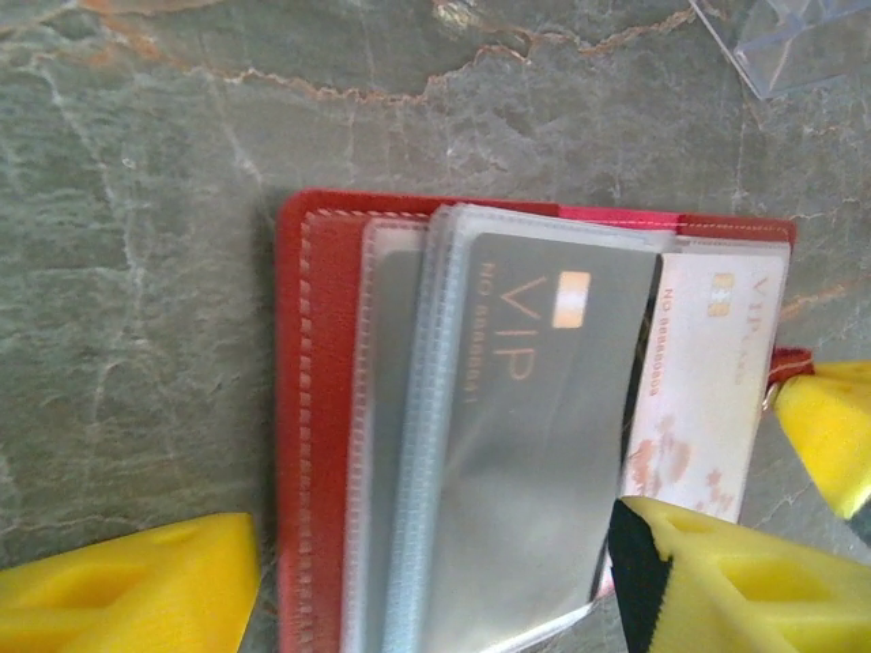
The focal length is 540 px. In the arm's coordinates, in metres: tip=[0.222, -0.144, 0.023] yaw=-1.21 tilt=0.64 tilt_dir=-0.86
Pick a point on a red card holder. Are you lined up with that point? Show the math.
Red card holder: pixel (317, 410)
Going straight down, the gripper lands at: (435, 525)
Offset right in the picture ~ -0.017 m
Offset up in the picture ~ 0.023 m
Picture right, in the arm's axes = (cos(yaw), sin(yaw)) = (cos(-1.21), sin(-1.21)) = (0.353, -0.936)
Picture up, in the arm's axes = (-sin(yaw), cos(yaw)) = (0.936, 0.353)
Move = offset right * picture right + offset up * picture up = -0.017 * (0.353, -0.936) + 0.023 * (0.936, 0.353) = (0.016, 0.024) m
Target = tip + move = (0.222, -0.144) + (0.016, 0.024) = (0.238, -0.120) m
Length of the move = sqrt(0.016**2 + 0.024**2) = 0.029 m
Lined up (within 0.02 m)? 0.029 >= 0.02, so no
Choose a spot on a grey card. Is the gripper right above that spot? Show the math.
Grey card: pixel (546, 395)
Going straight down, the gripper lands at: (435, 525)
Offset right in the picture ~ 0.026 m
Offset up in the picture ~ 0.019 m
Picture right, in the arm's axes = (cos(yaw), sin(yaw)) = (cos(-1.21), sin(-1.21)) = (0.353, -0.936)
Picture up, in the arm's axes = (-sin(yaw), cos(yaw)) = (0.936, 0.353)
Move = offset right * picture right + offset up * picture up = 0.026 * (0.353, -0.936) + 0.019 * (0.936, 0.353) = (0.027, -0.018) m
Target = tip + move = (0.222, -0.144) + (0.027, -0.018) = (0.249, -0.162) m
Length of the move = sqrt(0.027**2 + (-0.018)**2) = 0.032 m
Lined up (within 0.02 m)? 0.032 >= 0.02, so no
